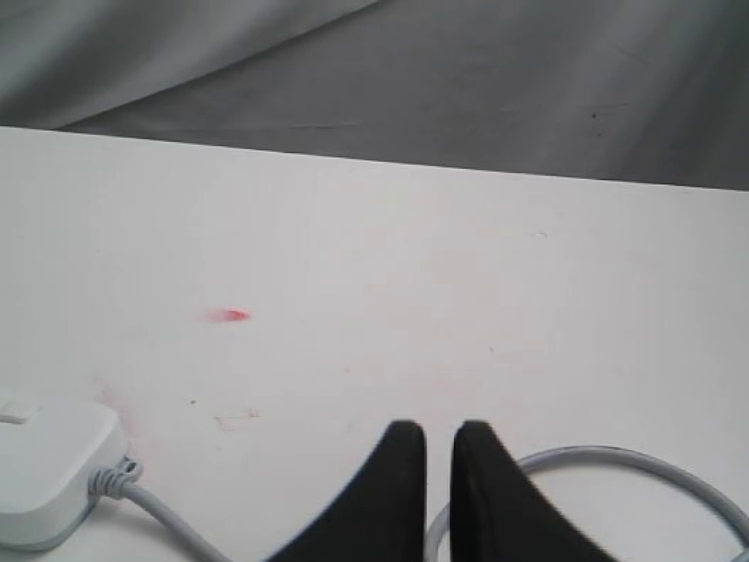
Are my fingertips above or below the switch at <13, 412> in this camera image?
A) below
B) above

A)

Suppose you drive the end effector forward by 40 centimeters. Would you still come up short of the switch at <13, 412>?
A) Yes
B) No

B)

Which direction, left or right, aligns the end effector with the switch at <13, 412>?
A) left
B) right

A)

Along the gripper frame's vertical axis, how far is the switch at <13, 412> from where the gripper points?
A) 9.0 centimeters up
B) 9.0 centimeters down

B)

